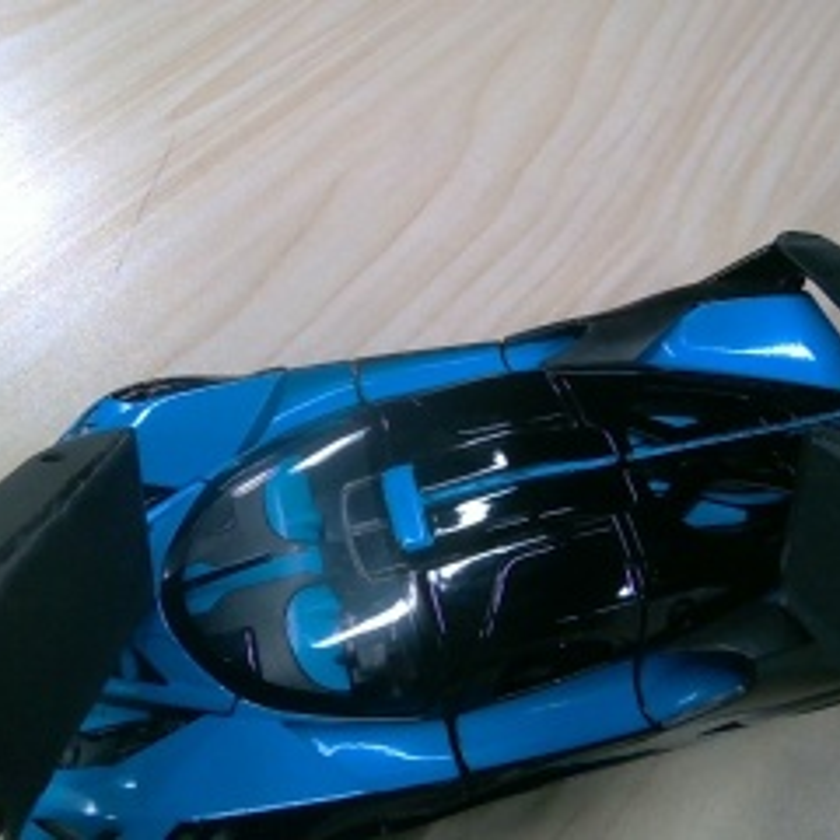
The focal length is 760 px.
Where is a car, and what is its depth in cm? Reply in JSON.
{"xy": [467, 530], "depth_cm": 9.2}
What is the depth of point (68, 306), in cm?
15.4
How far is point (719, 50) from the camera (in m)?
0.21
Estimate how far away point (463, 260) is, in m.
0.17
